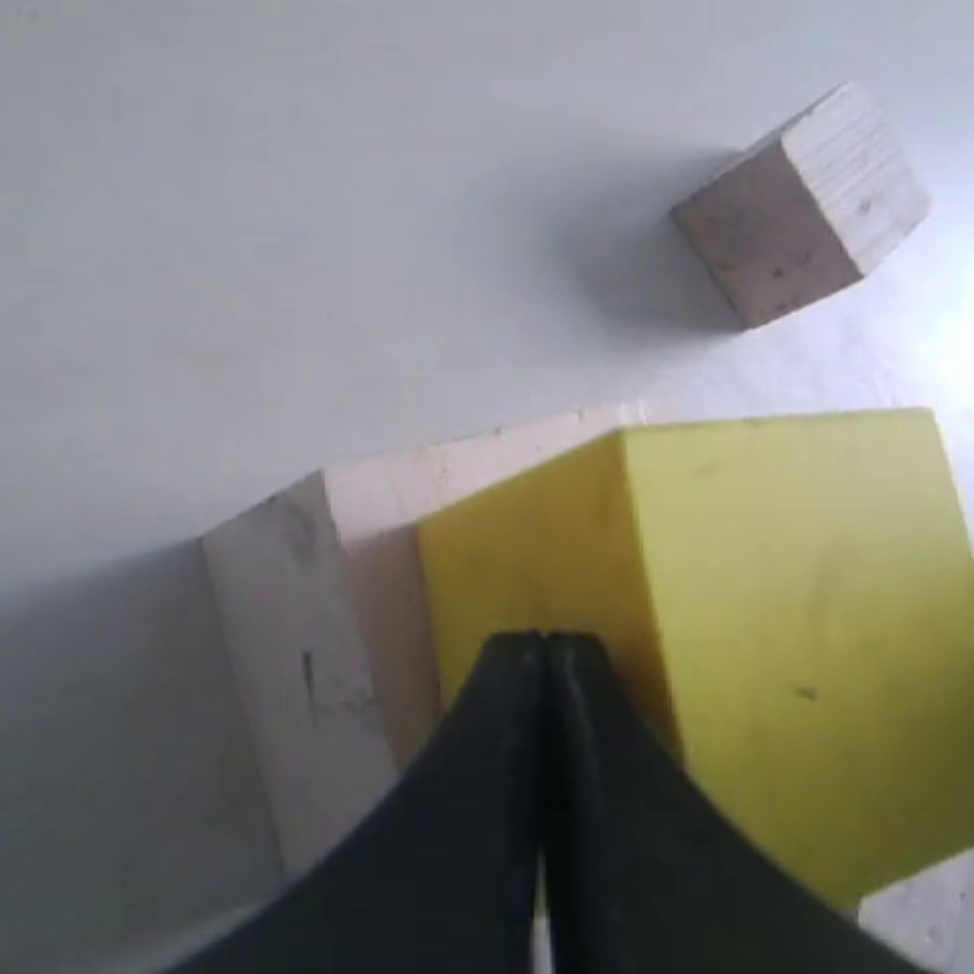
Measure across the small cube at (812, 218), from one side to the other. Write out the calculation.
Real size ≈ 4.9 cm
Edges: (761, 142), (855, 282)
Apparent size = sqrt((855 - 761)^2 + (282 - 142)^2) = 169 px
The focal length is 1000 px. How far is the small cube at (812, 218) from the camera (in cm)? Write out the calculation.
Depth = focal length * real size / apparent size = 1000 * 4.9 / 169 = 29.0 cm
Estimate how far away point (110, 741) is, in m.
0.207
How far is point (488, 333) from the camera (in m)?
0.278
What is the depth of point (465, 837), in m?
0.074
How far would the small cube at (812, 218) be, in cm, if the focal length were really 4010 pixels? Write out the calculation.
Depth = focal length * real size / apparent size = 4010 * 4.9 / 169 = 116.3 cm
